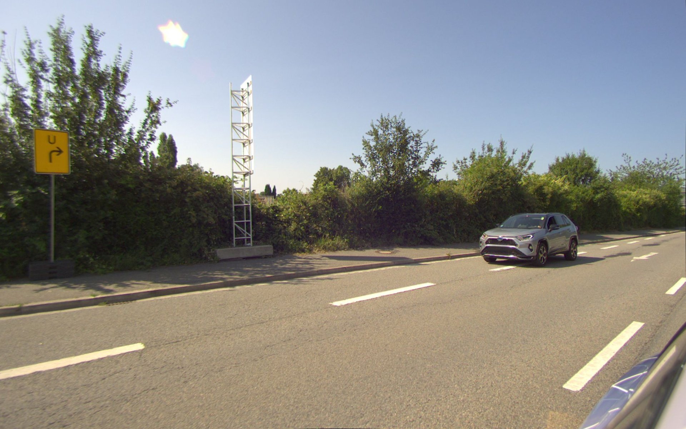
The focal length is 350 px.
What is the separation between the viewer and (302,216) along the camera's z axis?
13.5 metres

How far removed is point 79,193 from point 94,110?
2.37 metres

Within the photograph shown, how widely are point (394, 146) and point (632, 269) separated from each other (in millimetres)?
9450

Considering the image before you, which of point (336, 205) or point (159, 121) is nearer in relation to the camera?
point (159, 121)

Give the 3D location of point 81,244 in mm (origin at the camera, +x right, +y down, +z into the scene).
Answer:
(-6138, 779, 8495)

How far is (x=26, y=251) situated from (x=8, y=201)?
1298 mm

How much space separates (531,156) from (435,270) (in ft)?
47.8

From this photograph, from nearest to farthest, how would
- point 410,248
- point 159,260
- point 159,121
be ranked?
point 159,260 < point 159,121 < point 410,248

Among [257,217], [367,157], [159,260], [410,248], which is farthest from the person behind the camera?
[367,157]

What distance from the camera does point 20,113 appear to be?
8.41 metres

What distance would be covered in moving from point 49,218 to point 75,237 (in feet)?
2.18

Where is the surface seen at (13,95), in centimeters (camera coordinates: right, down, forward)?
(-711, -242, 777)

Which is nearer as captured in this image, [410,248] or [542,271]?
[542,271]

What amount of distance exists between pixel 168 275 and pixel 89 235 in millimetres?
2472

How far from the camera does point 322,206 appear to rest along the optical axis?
1396 centimetres

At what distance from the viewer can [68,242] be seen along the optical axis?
27.6 feet

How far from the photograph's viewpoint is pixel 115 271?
8568mm

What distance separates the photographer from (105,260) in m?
8.96

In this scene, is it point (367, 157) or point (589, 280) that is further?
point (367, 157)

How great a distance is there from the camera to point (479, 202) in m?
19.4

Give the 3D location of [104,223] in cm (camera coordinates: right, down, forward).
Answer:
(-610, 32, 924)

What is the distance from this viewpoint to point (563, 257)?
1318 cm

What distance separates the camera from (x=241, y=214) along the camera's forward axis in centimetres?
1190
